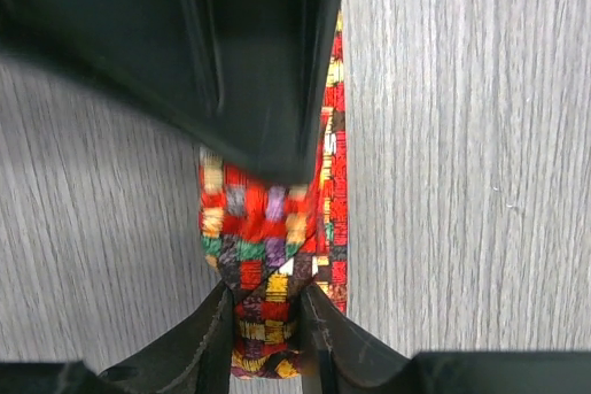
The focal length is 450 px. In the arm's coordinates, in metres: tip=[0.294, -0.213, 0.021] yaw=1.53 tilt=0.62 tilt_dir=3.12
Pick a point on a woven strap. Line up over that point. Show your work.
Woven strap: pixel (274, 240)
Where the gripper would land: (269, 287)
Gap right in the picture ~ 0.001 m
Gap up in the picture ~ 0.021 m
Picture right, in the arm's axes = (cos(yaw), sin(yaw)) = (cos(1.53), sin(1.53)) = (0.041, 0.999)
Picture up, in the arm's axes = (-sin(yaw), cos(yaw)) = (-0.999, 0.041)
Move = gap right * picture right + gap up * picture up = 0.001 * (0.041, 0.999) + 0.021 * (-0.999, 0.041) = (-0.021, 0.002) m
Goal = tip + move = (0.294, -0.213) + (-0.021, 0.002) = (0.273, -0.211) m
Distance to move = sqrt((-0.021)**2 + 0.002**2) = 0.021 m
Already lined up (within 0.02 m)? 0.021 >= 0.02, so no
